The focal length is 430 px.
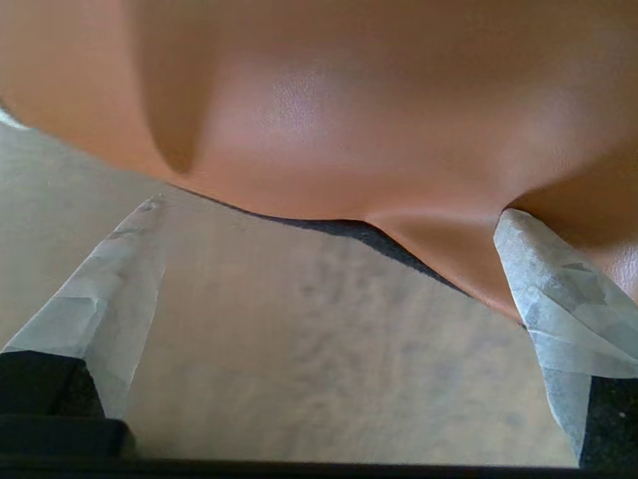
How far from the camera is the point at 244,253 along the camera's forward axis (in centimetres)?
30.3

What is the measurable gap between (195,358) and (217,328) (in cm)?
4.0

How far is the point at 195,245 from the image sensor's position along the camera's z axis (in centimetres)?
30.6

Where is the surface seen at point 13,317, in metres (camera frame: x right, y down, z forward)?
(-0.268, 0.068, 0.359)

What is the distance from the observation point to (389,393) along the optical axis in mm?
340

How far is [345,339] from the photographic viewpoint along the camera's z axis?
324mm

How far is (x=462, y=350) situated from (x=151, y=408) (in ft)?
0.905

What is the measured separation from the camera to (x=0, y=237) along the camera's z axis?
12.85 inches

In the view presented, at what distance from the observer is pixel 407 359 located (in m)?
0.326

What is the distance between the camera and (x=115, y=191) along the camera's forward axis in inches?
11.69

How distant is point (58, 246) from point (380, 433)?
30.1 centimetres

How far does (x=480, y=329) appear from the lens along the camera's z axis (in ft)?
1.015

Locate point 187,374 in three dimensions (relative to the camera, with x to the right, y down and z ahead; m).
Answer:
(-0.113, 0.115, 0.359)

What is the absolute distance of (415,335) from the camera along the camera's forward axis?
0.316 metres

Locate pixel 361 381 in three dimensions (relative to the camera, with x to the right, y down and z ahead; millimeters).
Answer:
(33, 111, 339)

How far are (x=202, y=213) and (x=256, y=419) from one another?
0.191 meters

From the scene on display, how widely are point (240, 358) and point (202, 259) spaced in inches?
3.60

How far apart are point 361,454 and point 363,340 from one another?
0.386 feet
